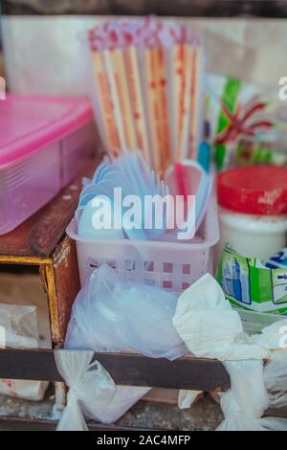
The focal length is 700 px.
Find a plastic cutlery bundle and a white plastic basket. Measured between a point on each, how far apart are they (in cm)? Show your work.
Plastic cutlery bundle: at (137, 193), depth ≈ 91.7 cm
White plastic basket: at (153, 256), depth ≈ 87.1 cm
Difference across the image ≈ 8.2 cm
Depth difference = 91.7 - 87.1 = 4.6 cm
Straight-line distance = sqrt(difference across the image^2 + depth difference^2) = sqrt(8.2^2 + 4.6^2) = 9.4 cm
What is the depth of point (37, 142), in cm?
91.2
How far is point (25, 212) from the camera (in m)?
0.94
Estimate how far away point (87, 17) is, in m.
1.16
